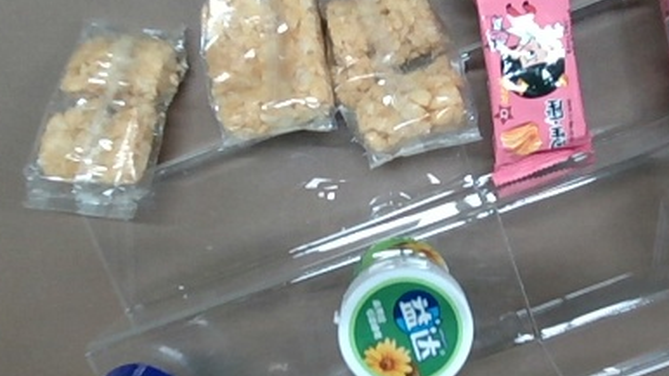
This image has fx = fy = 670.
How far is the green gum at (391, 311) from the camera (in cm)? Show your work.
Actual size ≈ 5.6 cm
Edge pixels: (346, 288), (469, 352)
Size in the image = sqrt((469 - 346)^2 + (352 - 288)^2) = 139 px
Depth = focal length * actual size / size in the image = 670 * 5.6 / 139 = 27.0 cm
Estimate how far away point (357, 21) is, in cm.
38.0
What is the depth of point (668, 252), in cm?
43.7
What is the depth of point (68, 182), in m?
0.379
